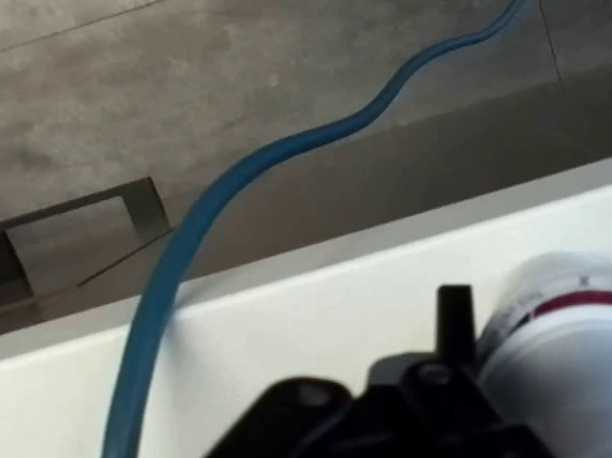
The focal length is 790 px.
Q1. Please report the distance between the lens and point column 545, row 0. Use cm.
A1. The depth is 99.0 centimeters.

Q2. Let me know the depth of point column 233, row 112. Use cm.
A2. About 111.9 centimeters.

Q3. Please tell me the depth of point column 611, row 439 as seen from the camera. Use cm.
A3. Somewhere near 10.9 centimeters.

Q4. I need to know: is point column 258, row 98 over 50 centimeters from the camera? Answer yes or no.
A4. Yes

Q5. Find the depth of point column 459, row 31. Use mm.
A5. 1030 millimeters.

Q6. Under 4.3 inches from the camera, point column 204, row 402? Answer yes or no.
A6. No

